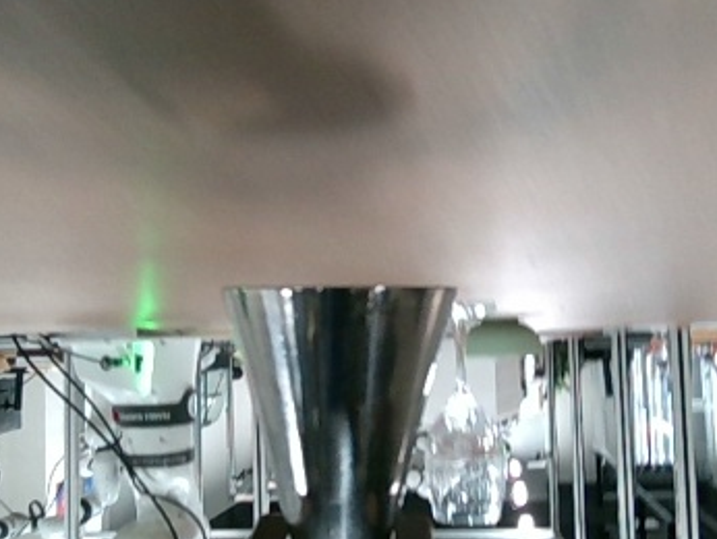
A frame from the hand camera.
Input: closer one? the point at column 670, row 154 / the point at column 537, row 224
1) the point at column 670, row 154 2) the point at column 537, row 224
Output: 1)
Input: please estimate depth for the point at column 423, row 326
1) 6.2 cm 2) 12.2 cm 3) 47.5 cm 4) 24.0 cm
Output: 2)
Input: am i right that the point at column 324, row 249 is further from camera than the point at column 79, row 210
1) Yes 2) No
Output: 1)
